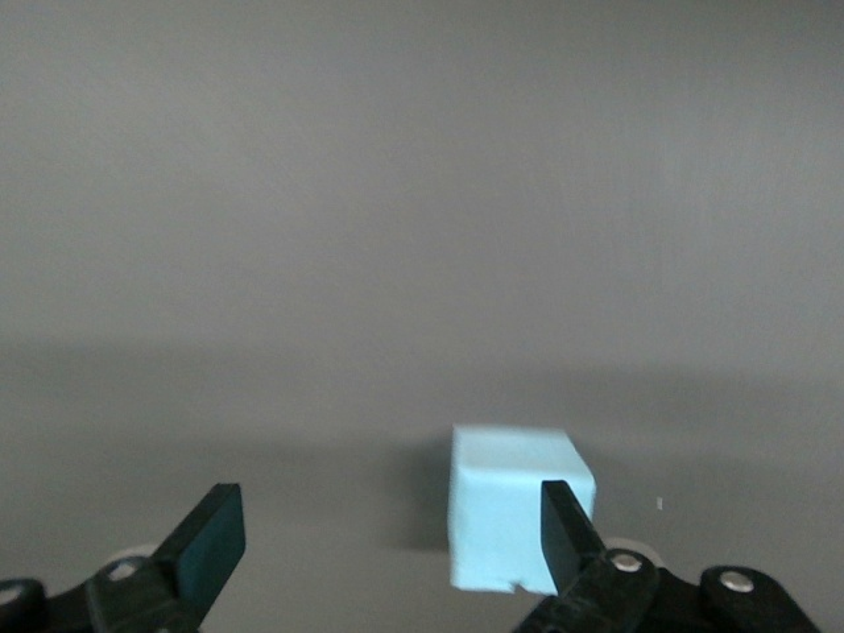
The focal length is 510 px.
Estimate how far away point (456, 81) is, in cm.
25.6
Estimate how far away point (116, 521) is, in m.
0.29
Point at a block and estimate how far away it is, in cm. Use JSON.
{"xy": [503, 464], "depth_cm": 23.3}
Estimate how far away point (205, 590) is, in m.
0.12
